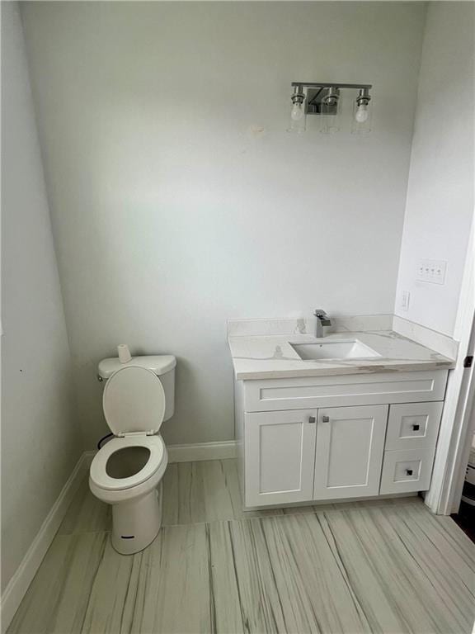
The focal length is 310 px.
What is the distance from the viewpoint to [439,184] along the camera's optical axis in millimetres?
1645

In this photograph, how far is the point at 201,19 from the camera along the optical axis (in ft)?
5.29

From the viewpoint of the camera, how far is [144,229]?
71.0 inches

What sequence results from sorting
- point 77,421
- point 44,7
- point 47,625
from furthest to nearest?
point 77,421 > point 44,7 > point 47,625

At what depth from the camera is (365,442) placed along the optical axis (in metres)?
1.65

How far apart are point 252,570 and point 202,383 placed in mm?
998

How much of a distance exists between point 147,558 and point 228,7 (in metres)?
2.76

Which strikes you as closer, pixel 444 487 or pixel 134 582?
pixel 134 582

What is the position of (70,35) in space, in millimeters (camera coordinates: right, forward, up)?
(-832, 1569, 1400)

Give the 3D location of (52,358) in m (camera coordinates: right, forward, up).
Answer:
(-1.01, 1.72, -0.23)

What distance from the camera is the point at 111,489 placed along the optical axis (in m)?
1.39

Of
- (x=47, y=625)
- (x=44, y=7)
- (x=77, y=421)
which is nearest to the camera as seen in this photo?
(x=47, y=625)

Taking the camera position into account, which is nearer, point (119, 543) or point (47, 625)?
point (47, 625)

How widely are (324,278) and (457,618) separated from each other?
1.65m

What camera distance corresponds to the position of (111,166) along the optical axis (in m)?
1.71

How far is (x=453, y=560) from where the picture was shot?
1.47m

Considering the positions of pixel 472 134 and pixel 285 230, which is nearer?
pixel 472 134

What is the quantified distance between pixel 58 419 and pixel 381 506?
1882 millimetres

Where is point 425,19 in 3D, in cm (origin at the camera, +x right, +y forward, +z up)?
(100, 168, 159)

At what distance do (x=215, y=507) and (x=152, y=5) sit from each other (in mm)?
2661

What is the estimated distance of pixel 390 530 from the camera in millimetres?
1632

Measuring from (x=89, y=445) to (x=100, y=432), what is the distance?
119 mm

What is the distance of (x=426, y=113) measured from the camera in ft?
5.60
